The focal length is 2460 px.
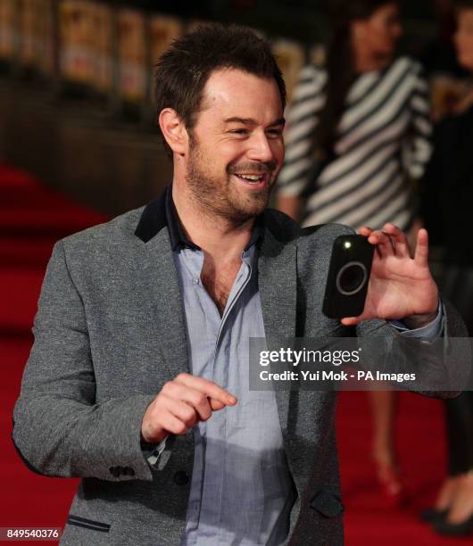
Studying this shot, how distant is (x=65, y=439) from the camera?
3826 millimetres

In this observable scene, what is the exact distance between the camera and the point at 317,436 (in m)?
4.14

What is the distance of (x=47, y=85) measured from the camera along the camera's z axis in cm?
2102

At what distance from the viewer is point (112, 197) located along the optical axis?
17156 millimetres

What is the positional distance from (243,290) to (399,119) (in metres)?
4.79

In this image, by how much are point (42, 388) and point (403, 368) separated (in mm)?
694

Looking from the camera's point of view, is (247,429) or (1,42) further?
(1,42)

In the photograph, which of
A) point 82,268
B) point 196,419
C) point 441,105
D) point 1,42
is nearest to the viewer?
point 196,419

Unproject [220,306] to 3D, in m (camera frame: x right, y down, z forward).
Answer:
(-0.03, 0.06, 4.28)

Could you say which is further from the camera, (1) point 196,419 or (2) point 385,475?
(2) point 385,475

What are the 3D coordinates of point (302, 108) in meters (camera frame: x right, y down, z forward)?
(0.24, -0.60, 8.95)

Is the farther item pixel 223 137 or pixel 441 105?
pixel 441 105

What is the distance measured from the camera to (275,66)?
424cm

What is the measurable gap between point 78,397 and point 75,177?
14278 mm

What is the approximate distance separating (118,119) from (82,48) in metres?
0.92

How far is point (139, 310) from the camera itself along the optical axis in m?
4.12

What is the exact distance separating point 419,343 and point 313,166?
16.4 feet

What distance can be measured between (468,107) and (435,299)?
4.16 metres

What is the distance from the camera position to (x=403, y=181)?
9172mm

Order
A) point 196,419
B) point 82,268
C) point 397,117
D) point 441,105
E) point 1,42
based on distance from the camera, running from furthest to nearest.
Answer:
point 1,42 > point 441,105 > point 397,117 > point 82,268 > point 196,419

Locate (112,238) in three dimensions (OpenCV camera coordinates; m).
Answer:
(-0.22, -0.06, 4.29)

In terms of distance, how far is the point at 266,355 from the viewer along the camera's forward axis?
4.13 meters

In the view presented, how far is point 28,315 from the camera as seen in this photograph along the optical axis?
12.5m
